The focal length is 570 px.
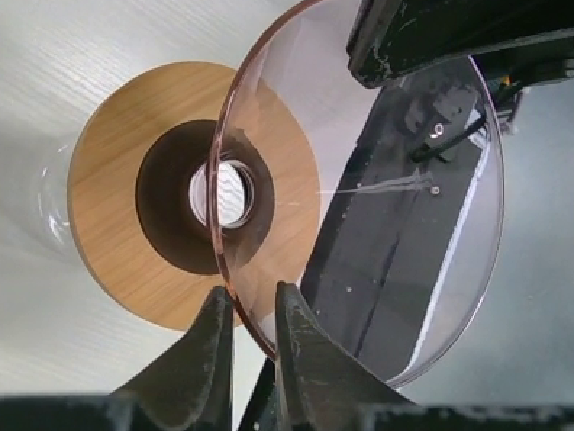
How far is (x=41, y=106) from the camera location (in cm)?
34.4

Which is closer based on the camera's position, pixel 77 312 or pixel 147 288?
pixel 147 288

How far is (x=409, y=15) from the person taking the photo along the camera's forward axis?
170 mm

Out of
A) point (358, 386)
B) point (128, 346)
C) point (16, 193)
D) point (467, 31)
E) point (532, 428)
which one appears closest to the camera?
point (532, 428)

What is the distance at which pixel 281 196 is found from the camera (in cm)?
21.5

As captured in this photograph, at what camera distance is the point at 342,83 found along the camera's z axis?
0.634 feet

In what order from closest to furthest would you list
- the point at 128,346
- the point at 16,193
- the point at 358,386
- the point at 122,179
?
1. the point at 358,386
2. the point at 122,179
3. the point at 16,193
4. the point at 128,346

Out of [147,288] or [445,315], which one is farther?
[147,288]

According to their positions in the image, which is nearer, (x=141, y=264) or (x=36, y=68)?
(x=141, y=264)

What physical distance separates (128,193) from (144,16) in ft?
0.66

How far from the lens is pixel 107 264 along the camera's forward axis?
0.741 feet

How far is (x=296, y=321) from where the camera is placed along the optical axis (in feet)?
0.37

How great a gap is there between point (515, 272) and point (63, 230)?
45.8cm

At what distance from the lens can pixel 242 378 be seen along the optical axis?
420 mm

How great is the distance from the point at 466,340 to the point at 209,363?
51.0 centimetres

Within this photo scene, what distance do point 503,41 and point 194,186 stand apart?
13.4cm

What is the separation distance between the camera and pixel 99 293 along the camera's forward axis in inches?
14.22

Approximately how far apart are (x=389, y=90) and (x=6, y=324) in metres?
0.26

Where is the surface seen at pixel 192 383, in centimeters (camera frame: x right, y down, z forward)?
(-1.4, 2.5, 8.2)

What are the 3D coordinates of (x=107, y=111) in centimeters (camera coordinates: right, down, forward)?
(-7.2, -4.2, 22.6)

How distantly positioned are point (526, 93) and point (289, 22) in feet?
1.70

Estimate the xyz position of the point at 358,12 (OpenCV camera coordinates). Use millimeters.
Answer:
(22, -63, 177)

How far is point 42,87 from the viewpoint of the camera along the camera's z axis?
0.34m
